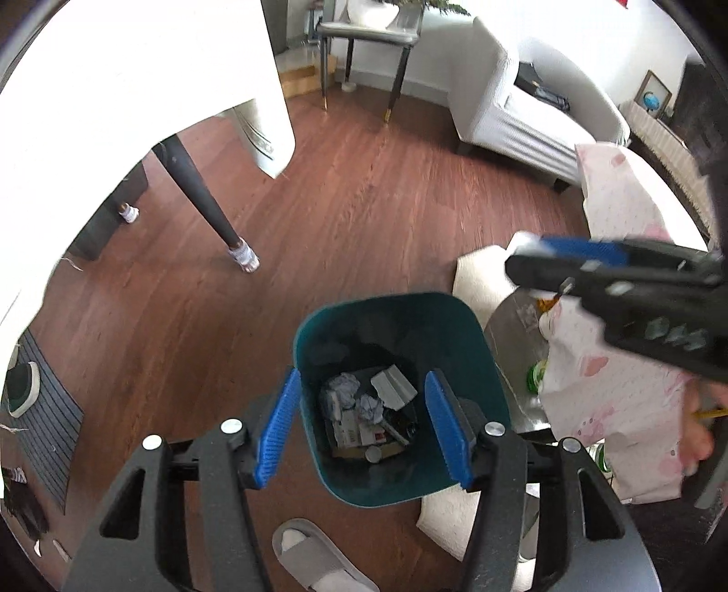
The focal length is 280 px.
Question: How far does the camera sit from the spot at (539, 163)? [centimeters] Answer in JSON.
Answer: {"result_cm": 86.1}

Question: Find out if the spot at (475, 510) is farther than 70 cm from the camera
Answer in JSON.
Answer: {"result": false}

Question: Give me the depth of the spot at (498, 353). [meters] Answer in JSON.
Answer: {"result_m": 0.472}

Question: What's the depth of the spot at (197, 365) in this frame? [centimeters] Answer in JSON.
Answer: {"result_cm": 51.6}

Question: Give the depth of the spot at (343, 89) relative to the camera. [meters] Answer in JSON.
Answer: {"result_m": 1.218}

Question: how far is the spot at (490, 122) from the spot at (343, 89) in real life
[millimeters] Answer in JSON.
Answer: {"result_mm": 894}

